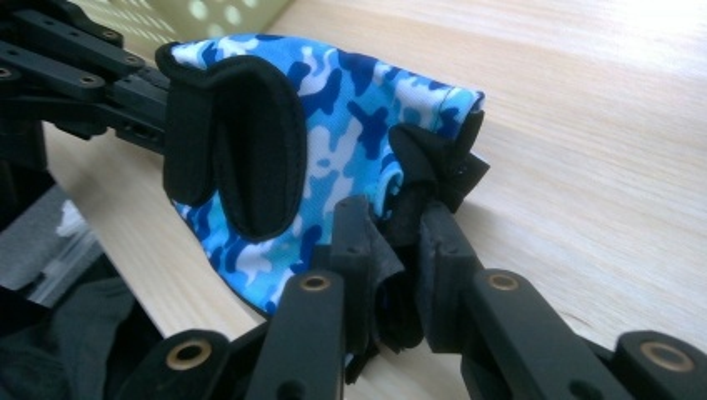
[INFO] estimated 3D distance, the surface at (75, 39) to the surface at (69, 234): 137 cm
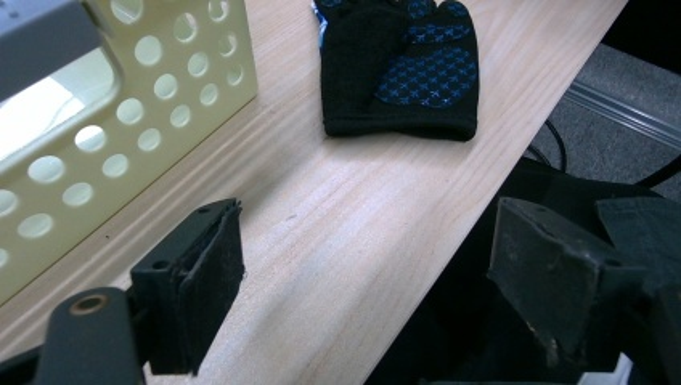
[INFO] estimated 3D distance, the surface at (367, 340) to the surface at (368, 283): 2 cm
